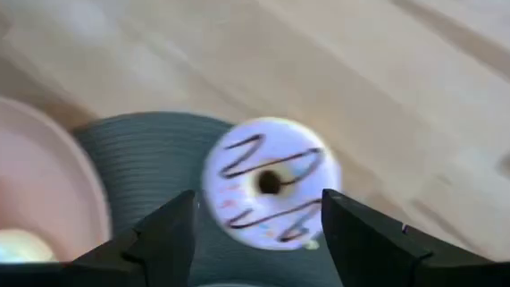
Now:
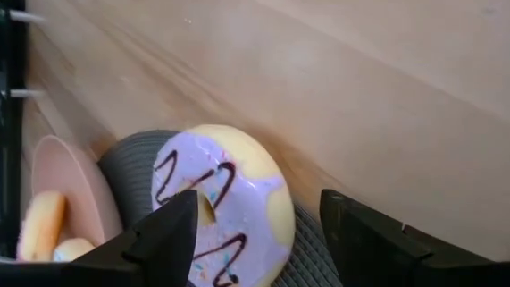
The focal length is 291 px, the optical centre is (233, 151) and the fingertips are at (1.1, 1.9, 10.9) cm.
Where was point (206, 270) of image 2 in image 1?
[274, 229]
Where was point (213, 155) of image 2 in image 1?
[304, 141]
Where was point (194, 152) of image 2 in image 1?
[285, 137]
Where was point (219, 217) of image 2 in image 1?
[300, 187]
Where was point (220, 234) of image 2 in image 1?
[297, 199]
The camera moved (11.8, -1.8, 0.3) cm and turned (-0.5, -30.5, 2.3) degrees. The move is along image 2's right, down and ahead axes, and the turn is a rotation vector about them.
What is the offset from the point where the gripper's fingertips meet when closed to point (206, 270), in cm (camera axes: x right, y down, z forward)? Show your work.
In image 1: (274, 229)
Lens distortion: small
Corrected for the turn = (274, 229) rotated by (0.5, 30.5, -2.3) degrees = (469, 241)
Shift in x = 469 - 206 = 263 px
Pixels from centre = 469 - 233 = 236 px
Depth = (focal length · move right - pixels from centre · move ahead) / shift = (291 · 11.8 - 236 · 0.3) / 263 = (3433.8 - 70.8) / 263 = 3363 / 263 = 12.8 cm
Right of the camera = (x - centre x) · depth / focal length = (206 - 233) · 12.8 / 291 = -1.2 cm
Down from the camera = (y - centre y) · depth / focal length = (270 - 151) · 12.8 / 291 = 5.2 cm
From the fingertips = (right, down, depth) - fingertips = (-1.2, 5.2, 12.8) - (1.1, 1.9, 10.9) = (-2.3, 3.3, 1.9) cm
Would closing now pinch that exact spot? no
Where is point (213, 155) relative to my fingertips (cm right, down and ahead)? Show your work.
In image 1: (304, 141)
Lens distortion: small
Corrected for the turn = (304, 141) rotated by (0.5, 30.5, -2.3) degrees = (515, 127)
Shift in x = 515 - 213 = 302 px
Pixels from centre = 515 - 233 = 282 px
Depth = (focal length · move right - pixels from centre · move ahead) / shift = (291 · 11.8 - 282 · 0.3) / 302 = (3433.8 - 84.6) / 302 = 3349.2 / 302 = 11.1 cm
Right of the camera = (x - centre x) · depth / focal length = (213 - 233) · 11.1 / 291 = -0.8 cm
Down from the camera = (y - centre y) · depth / focal length = (155 - 151) · 11.1 / 291 = 0.2 cm
From the fingertips = (right, down, depth) - fingertips = (-0.8, 0.2, 11.1) - (1.1, 1.9, 10.9) = (-1.9, -1.7, 0.2) cm
Would closing now pinch that exact spot? maybe
